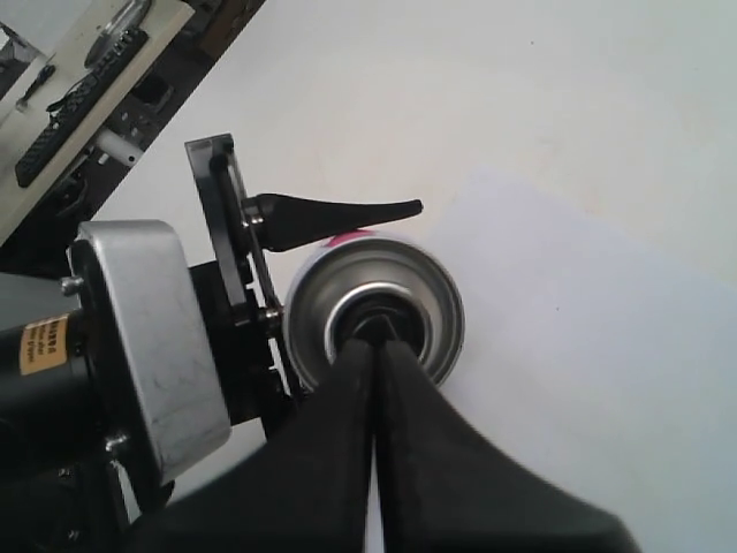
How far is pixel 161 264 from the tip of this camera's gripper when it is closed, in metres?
0.104

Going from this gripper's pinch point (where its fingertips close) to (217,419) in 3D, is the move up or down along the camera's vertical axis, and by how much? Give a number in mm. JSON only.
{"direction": "down", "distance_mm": 22}

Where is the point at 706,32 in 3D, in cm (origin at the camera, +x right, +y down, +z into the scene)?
(19.7, -12.9, 33.3)

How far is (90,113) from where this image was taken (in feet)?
4.180

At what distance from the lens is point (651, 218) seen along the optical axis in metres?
0.299

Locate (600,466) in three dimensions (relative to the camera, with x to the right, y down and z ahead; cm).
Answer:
(10.4, 9.5, 25.7)

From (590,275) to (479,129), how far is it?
6.05 inches

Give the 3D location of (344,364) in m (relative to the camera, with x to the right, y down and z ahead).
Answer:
(-0.004, 0.020, 0.103)

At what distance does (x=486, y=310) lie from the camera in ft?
1.093

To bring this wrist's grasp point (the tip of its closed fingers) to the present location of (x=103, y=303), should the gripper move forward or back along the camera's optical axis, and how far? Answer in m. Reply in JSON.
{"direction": "forward", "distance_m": 0.058}

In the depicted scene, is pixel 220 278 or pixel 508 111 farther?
pixel 508 111

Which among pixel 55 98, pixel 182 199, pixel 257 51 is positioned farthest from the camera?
pixel 55 98

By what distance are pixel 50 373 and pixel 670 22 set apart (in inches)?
15.13

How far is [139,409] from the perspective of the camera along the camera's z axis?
17.7 cm

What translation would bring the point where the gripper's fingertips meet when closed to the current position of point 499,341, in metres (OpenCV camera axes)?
(0.072, 0.015, 0.198)

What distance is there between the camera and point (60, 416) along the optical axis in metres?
0.210

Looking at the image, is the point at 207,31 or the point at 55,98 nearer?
the point at 55,98

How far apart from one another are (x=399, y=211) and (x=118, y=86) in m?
1.210

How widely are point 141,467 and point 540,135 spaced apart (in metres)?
0.305

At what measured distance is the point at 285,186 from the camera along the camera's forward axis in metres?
0.544

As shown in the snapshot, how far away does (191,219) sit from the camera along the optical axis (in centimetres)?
63.8

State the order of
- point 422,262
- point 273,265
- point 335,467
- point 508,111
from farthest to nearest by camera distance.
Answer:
point 273,265 → point 508,111 → point 422,262 → point 335,467

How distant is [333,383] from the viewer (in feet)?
0.314

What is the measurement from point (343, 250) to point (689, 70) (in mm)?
247

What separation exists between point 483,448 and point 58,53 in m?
2.254

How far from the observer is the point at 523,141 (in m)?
0.382
